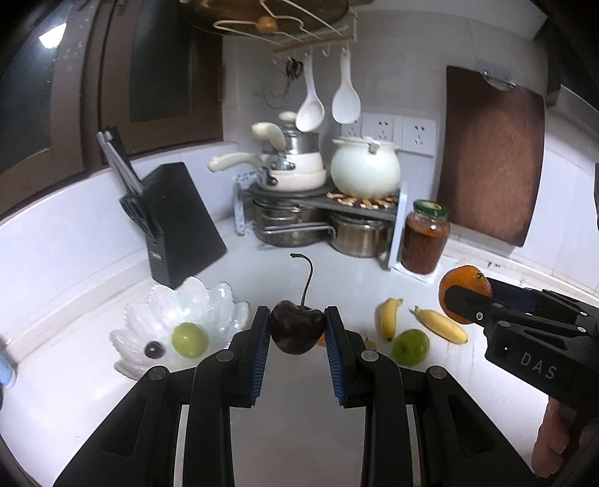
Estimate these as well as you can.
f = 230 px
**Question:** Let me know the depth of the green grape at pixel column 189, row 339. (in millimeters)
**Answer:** 259 mm

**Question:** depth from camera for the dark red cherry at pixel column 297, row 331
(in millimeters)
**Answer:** 106 mm

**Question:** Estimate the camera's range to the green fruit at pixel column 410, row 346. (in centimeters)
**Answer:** 24.8 cm

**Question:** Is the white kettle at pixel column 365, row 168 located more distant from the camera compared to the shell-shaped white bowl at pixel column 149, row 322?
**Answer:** yes

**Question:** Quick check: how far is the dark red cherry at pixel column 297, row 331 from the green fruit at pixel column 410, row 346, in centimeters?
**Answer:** 21.6 cm

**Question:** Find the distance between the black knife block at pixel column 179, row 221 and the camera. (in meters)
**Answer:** 0.385 m

